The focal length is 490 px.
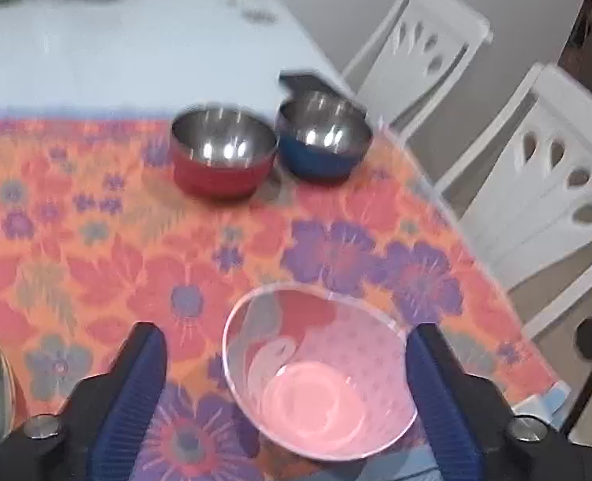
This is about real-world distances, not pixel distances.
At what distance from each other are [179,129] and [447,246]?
0.330 m

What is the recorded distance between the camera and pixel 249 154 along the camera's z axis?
538mm

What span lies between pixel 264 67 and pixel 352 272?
1.584 ft

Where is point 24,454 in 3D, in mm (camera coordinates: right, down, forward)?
(-47, 38, 70)

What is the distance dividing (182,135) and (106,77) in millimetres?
270

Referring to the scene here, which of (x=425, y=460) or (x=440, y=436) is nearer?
(x=440, y=436)

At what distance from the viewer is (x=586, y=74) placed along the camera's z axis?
10.630ft

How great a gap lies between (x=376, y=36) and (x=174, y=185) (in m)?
0.832

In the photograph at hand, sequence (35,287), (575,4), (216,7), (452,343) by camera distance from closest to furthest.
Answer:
1. (35,287)
2. (452,343)
3. (216,7)
4. (575,4)

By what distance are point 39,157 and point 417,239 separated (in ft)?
1.470

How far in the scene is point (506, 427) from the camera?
0.082m

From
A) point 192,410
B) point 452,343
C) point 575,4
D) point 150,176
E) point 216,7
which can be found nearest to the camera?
point 192,410

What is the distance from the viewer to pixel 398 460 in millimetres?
345

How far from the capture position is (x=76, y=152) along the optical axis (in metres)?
0.522

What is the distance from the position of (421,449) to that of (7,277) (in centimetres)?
38.2

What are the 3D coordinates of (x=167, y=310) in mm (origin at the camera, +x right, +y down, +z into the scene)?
(-110, 60, 405)

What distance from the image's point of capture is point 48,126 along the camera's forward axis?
0.548 meters

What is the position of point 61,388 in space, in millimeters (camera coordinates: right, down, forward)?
(-176, 114, 326)

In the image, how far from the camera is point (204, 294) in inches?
16.74

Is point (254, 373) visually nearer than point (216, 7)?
Yes

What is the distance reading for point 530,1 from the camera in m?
1.328

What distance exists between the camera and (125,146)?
553 mm

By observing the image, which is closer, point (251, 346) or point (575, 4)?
point (251, 346)
